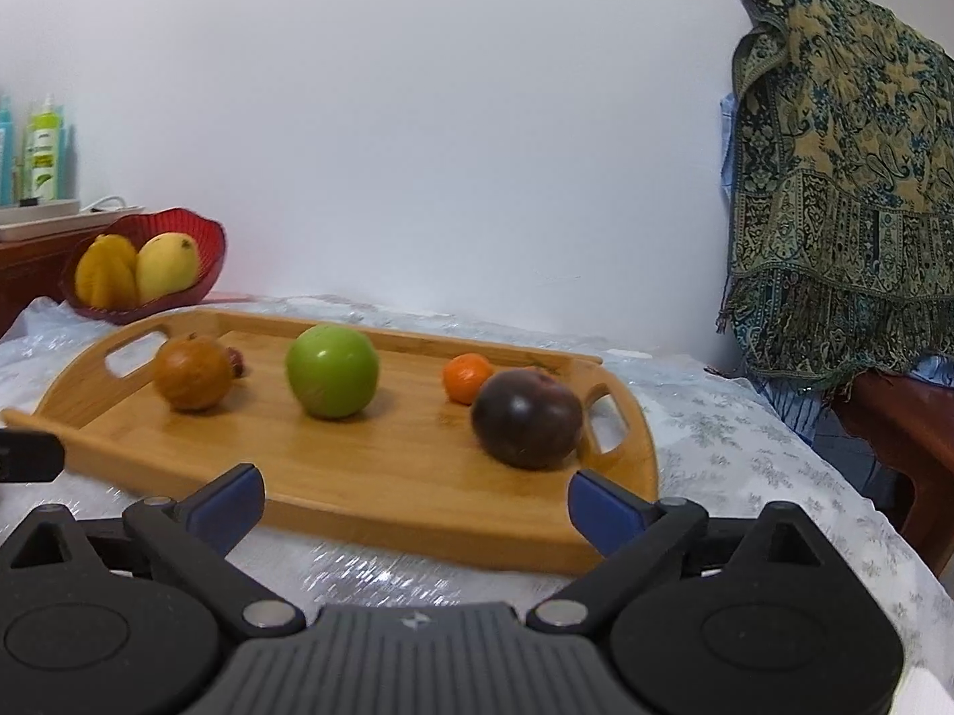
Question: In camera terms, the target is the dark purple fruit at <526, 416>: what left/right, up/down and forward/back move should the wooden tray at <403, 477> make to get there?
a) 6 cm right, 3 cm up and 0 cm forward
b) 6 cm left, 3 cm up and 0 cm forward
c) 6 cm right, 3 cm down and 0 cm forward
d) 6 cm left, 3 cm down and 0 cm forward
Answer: a)

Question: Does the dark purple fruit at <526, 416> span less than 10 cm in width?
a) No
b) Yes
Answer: b)

